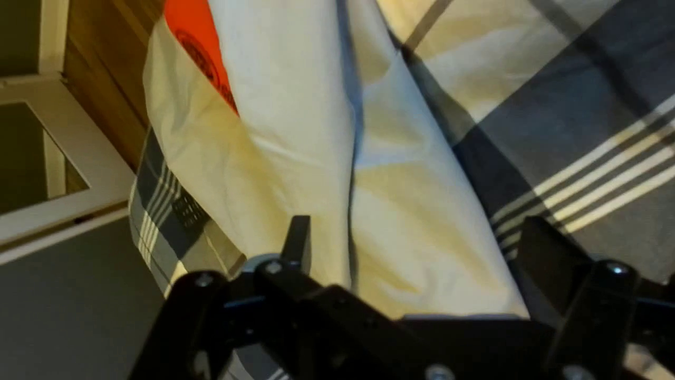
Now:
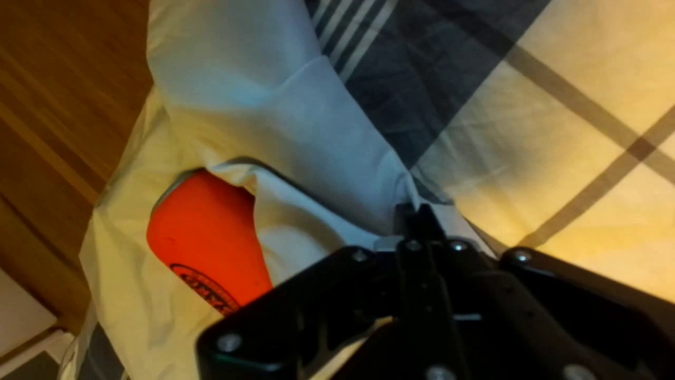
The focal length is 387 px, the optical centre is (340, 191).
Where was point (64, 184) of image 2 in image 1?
hidden
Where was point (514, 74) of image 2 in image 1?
out of view
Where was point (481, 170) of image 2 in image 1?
out of view
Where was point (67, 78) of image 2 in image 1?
out of view
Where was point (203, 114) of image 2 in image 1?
out of view
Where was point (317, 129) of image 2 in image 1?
out of view
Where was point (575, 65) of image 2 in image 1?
out of view
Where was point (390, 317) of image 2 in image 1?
on the gripper
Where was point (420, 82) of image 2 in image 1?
out of view
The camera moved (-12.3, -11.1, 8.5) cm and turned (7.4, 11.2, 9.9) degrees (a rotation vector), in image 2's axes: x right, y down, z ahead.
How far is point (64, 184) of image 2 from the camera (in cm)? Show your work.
Same point in image 1: hidden, so can't triangulate
Depth ≈ 141.5 cm
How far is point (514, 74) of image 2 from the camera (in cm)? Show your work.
Same point in image 1: out of view, so can't triangulate
Depth ≈ 18.6 cm
